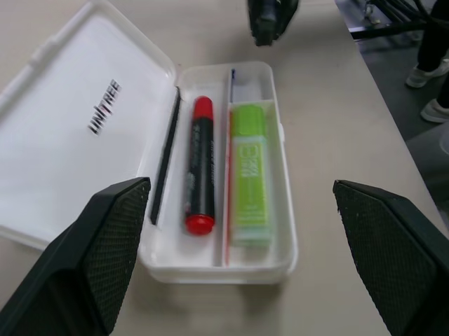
Could a parallel gripper set to 0.04 meters close around the red marker @ [198, 173]? (Y/N)
Answer:
Y
What's the range from the camera to the red marker @ [198, 173]?
Answer:
Maybe 0.18 meters.
How far from the camera would you say the lime-green marker @ [250, 174] is?
Answer:
It's about 0.18 meters away.
